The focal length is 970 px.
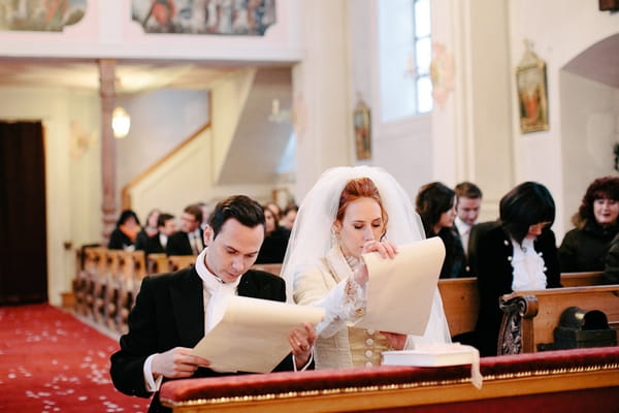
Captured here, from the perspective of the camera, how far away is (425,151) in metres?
13.4

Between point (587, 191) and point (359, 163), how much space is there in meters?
9.15

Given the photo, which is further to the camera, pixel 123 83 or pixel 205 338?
pixel 123 83

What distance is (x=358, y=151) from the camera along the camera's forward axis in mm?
15523

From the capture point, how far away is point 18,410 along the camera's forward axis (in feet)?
23.7

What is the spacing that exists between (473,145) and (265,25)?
17.7ft

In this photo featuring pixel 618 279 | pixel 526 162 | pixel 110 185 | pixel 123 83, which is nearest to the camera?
pixel 618 279

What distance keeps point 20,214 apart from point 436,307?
51.9 feet

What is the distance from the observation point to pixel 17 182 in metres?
18.4

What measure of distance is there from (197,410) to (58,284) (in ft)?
54.9

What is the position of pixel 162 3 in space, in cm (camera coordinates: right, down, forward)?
(-230, -317, 1516)

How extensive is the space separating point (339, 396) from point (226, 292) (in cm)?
57

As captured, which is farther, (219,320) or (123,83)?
(123,83)

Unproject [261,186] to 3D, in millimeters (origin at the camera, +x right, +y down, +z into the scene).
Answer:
(-976, -409, 19719)

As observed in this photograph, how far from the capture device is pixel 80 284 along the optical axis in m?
16.3

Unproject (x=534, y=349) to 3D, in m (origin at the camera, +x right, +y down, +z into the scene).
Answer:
(1.11, 0.70, 4.78)

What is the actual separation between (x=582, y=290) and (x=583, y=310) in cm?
14

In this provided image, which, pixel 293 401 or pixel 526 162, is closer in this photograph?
pixel 293 401

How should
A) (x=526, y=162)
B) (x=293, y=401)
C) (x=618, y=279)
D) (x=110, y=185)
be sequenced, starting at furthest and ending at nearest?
(x=110, y=185) > (x=526, y=162) > (x=618, y=279) > (x=293, y=401)

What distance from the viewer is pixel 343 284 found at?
10.3 ft

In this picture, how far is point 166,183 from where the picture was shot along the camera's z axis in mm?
19516

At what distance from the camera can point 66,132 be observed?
18.8 meters

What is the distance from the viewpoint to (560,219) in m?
10.6
